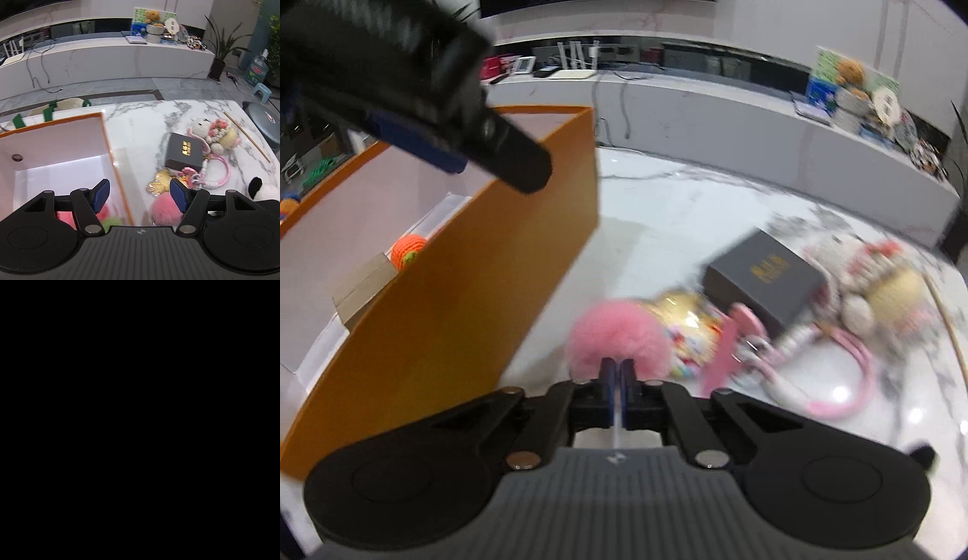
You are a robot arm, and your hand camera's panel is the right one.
| the orange box seen at column 487, row 275 camera depth (metres) | 0.177 |
| distant one of the surface at column 369, row 298, the surface at column 705, row 35 | surface at column 705, row 35 |
| the surface at column 753, row 227 farther than the surface at column 872, row 408 by (metres) | 0.137 |
| depth to the surface at column 411, row 311 (metres) | 0.126 |
| nearer of the surface at column 528, row 253 and the surface at column 420, row 531 | surface at column 420, row 531 |
| the orange box seen at column 487, row 275 distance from the surface at column 420, row 531 (metres) | 0.159 |
